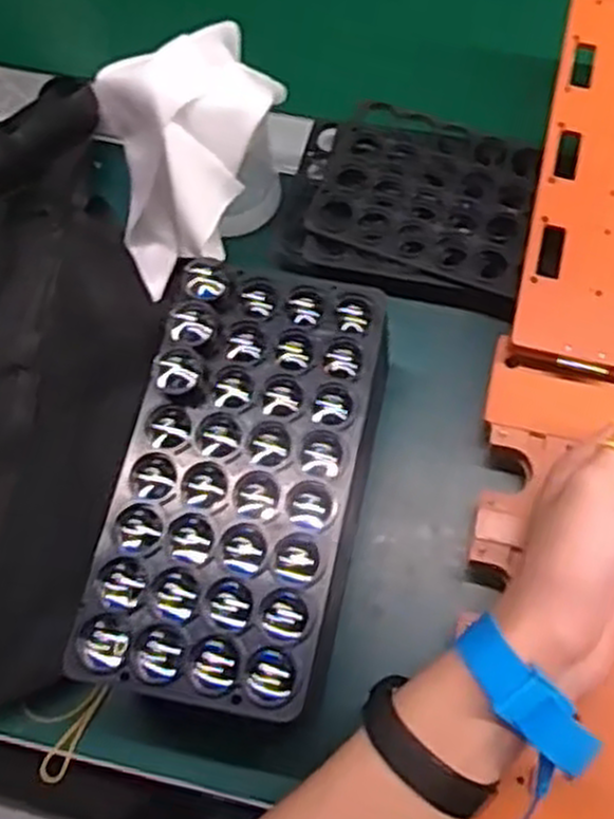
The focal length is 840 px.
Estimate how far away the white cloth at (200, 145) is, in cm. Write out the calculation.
Opposite edges: (136, 56), (220, 260)
Actual size: about 12.1 cm
Size in pixels = sqrt((220 - 136)^2 + (260 - 56)^2) = 221 px
Distance = focal length * actual size / size in pixels = 840 * 12.1 / 221 = 46.0 cm
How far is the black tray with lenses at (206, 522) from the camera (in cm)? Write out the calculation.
Opposite edges: (285, 273), (185, 704)
Actual size: about 19.5 cm
Size in pixels = sqrt((285 - 185)^2 + (704 - 273)^2) = 442 px
Distance = focal length * actual size / size in pixels = 840 * 19.5 / 442 = 37.1 cm
